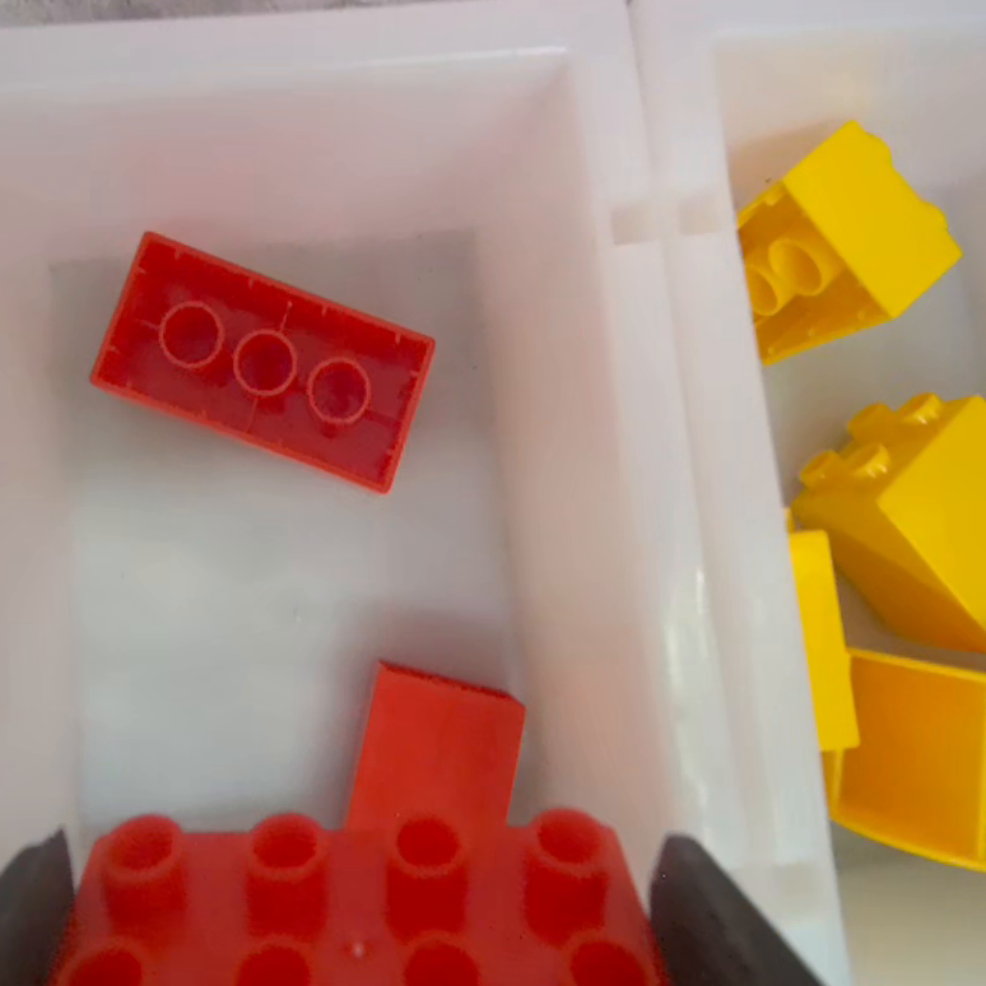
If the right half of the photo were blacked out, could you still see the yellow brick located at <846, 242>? no
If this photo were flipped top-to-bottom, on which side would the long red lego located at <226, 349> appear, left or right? left
